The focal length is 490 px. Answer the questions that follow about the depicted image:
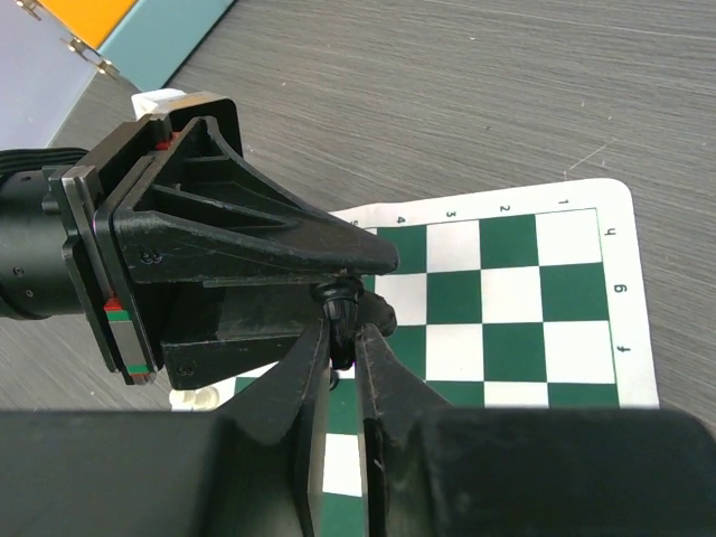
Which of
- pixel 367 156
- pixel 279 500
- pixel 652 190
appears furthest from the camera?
pixel 367 156

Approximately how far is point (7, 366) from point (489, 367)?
1.513 feet

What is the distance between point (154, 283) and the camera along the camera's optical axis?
159 mm

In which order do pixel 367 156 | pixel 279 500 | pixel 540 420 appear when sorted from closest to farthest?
1. pixel 540 420
2. pixel 279 500
3. pixel 367 156

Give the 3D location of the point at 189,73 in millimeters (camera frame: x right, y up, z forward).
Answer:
(-179, 208, 511)

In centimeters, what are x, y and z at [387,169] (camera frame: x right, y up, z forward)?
(2.3, 7.8, 38.2)

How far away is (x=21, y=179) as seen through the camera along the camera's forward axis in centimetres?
16.9

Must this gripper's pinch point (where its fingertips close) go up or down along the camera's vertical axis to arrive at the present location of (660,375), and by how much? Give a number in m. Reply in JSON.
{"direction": "down", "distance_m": 0.040}

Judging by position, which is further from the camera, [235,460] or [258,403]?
[258,403]

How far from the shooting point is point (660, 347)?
276mm

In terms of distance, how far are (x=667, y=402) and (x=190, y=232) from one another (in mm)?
267

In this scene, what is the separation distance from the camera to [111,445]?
3.2 centimetres

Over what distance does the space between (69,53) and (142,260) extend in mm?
604

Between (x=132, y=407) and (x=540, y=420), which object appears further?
(x=132, y=407)

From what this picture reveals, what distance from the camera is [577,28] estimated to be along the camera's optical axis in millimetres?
364

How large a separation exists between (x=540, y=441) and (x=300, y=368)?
0.075 m

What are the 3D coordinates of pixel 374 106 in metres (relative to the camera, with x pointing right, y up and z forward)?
(0.013, 0.135, 0.407)

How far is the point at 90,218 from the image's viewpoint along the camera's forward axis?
0.138 metres

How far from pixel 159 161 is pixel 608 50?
330mm

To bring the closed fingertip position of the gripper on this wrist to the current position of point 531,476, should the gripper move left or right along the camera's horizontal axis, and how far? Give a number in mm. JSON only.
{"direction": "right", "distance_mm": 17}

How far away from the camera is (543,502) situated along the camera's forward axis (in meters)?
0.030

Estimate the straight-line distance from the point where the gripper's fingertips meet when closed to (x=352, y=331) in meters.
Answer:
0.004

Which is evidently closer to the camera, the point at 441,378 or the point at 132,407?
the point at 441,378

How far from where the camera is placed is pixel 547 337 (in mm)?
298

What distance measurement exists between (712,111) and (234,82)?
0.398 metres

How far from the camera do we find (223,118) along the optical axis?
0.252m

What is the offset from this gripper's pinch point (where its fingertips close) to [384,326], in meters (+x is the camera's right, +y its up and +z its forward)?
(0.014, 0.000, 0.014)
